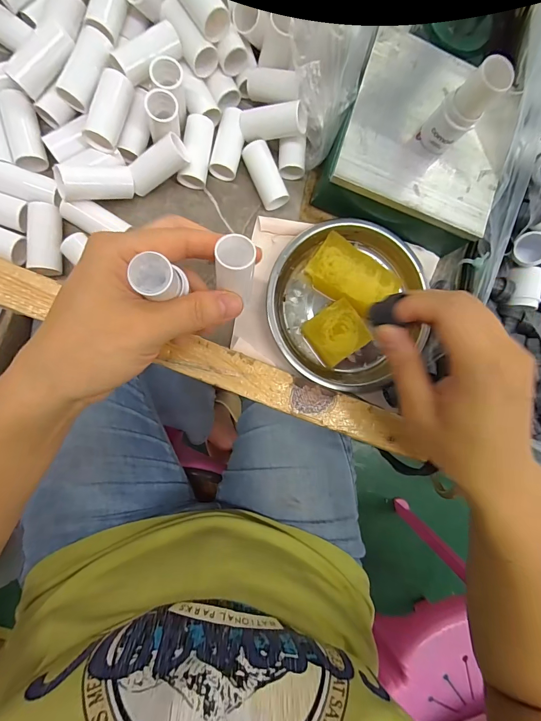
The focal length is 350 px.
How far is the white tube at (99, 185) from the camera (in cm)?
23.7
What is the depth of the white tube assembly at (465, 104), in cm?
22.8
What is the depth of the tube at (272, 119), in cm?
25.5
